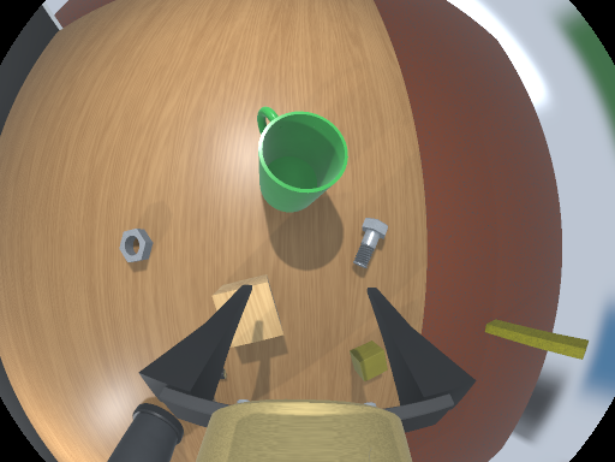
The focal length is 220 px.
Q1. If I drew a straight line from the mug at (x=298, y=158) to the nut at (x=129, y=244), how long would it be? In meters, please. Format: JSON
A1. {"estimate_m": 0.249}

Q2. Estimate the real-world distance between the bolt at (x=370, y=240) and the block at (x=256, y=311). In meters, please. Format: JSON
A2. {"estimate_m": 0.156}

Q3. closest to cam between the block at (x=256, y=311) and the bolt at (x=370, y=240)? Format: JSON
A3. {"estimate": "block"}

Q4. From this vantage point, how far off is the mug at (x=298, y=158)? In meters, please. Format: JSON
A4. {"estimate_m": 0.269}

Q5. How much more distant from the viewpoint is the surface at (x=437, y=308) than the nut at (x=129, y=244)? In meters, please. Format: JSON
A5. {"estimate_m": 0.830}

Q6. What distance separates the surface at (x=239, y=347) from the camera? In meters, please. Format: JSON
A6. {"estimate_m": 0.241}

Q7. Let me know the depth of the surface at (x=341, y=270). In meters, please. Format: JSON
A7. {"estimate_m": 0.275}

Q8. Could you estimate how far the surface at (x=358, y=258) is from the camera? In meters, please. Format: JSON
A8. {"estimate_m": 0.261}

